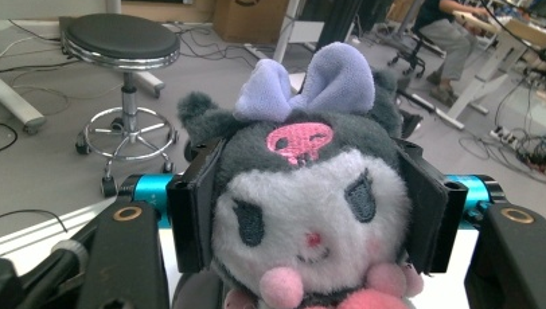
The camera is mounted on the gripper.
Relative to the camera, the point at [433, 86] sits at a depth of 3.01 m.
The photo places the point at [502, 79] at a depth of 2.39 m.
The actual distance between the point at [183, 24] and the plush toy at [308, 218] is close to 2.68 m.
